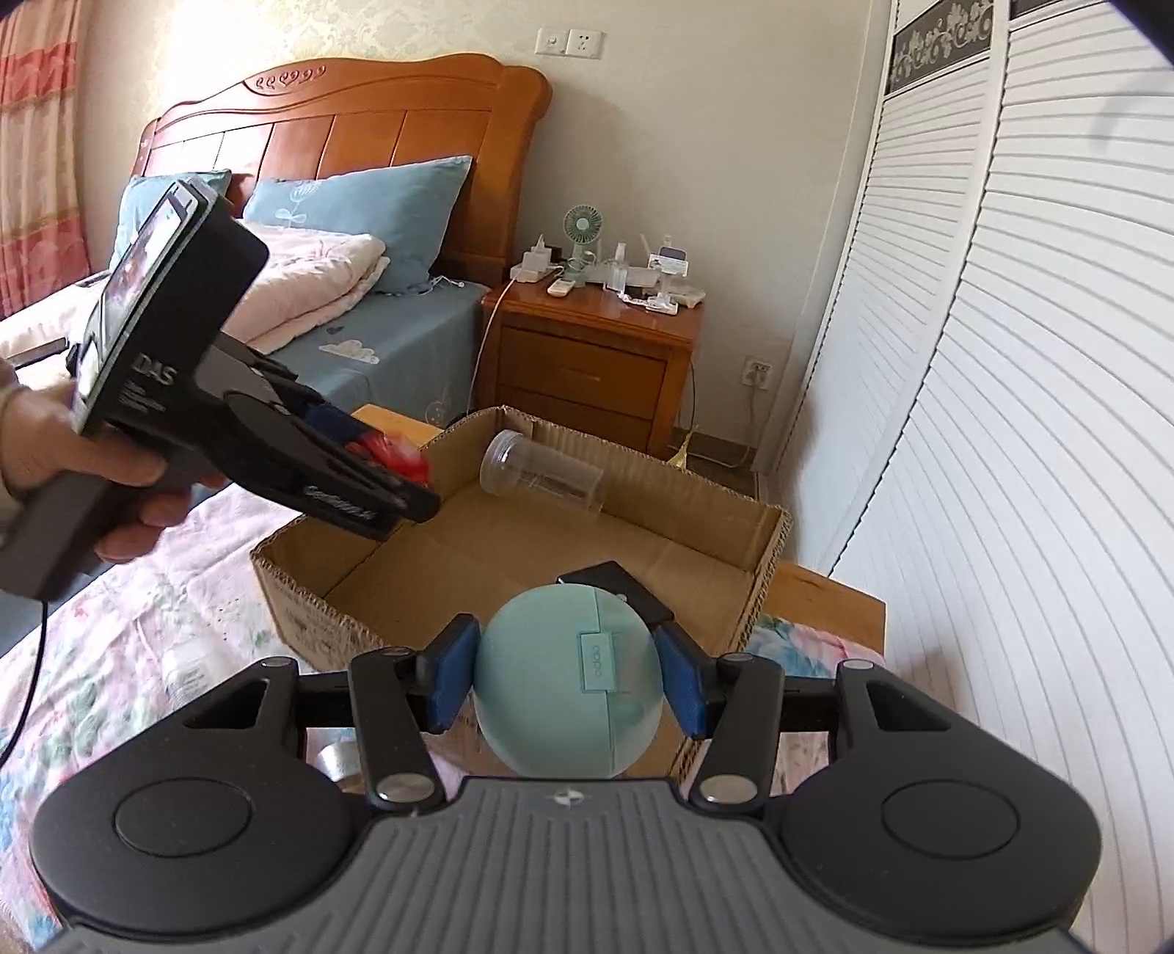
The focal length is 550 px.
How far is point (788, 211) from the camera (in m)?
1.20
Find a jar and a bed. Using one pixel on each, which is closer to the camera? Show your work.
Jar: pixel (540, 475), depth: about 40.8 cm
Bed: pixel (351, 323), depth: about 99.5 cm
Depths: 40.8 < 99.5
Answer: jar
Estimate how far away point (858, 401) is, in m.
0.90
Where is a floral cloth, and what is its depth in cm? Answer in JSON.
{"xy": [147, 623], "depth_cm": 29.4}
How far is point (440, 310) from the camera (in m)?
1.10
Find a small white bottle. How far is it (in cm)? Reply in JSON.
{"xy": [188, 673], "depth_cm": 27.4}
